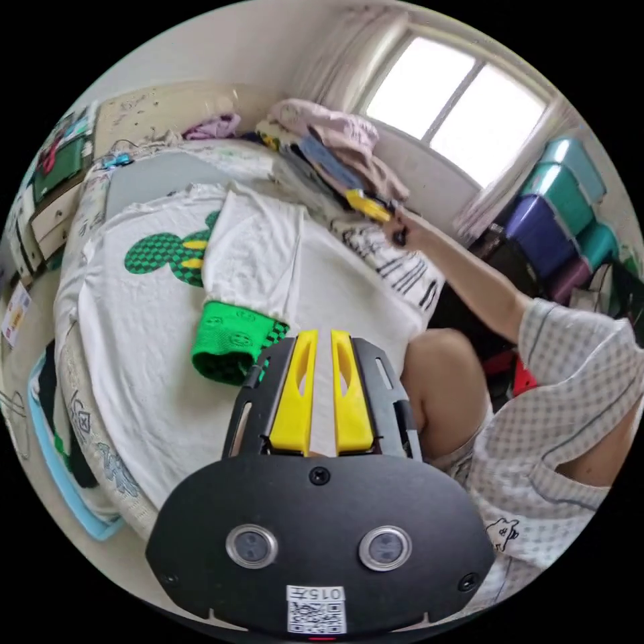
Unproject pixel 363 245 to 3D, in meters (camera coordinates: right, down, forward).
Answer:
(0.117, -0.248, 0.528)

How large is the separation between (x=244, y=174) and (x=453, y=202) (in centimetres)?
159.2

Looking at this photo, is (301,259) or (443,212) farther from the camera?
(443,212)

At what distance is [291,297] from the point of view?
32.2 centimetres

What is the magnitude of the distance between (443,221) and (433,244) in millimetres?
1493

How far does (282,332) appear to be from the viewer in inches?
10.43

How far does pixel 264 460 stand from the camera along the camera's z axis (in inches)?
1.92

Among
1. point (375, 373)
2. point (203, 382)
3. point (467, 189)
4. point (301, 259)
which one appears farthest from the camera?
point (467, 189)

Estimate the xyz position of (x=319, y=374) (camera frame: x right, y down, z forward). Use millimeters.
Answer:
(-8, 66, 267)

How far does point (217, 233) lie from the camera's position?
330 mm

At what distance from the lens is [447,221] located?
1.27 meters

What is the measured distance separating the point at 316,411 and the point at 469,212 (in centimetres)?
172.2

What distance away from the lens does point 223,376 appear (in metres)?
0.21

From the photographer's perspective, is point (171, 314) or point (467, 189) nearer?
point (171, 314)

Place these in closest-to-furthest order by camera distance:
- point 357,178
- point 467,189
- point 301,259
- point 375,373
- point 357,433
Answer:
point 357,433 → point 375,373 → point 301,259 → point 357,178 → point 467,189

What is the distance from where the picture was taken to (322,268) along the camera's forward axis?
395 mm

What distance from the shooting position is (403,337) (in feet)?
1.23

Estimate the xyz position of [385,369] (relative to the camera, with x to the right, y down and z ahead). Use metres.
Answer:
(0.030, 0.021, 0.090)

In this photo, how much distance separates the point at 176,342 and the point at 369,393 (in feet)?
0.84

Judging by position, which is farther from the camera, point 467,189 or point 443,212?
point 443,212

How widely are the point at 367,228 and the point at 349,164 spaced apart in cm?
24.5

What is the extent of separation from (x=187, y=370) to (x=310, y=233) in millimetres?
420

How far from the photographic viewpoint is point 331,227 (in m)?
0.54
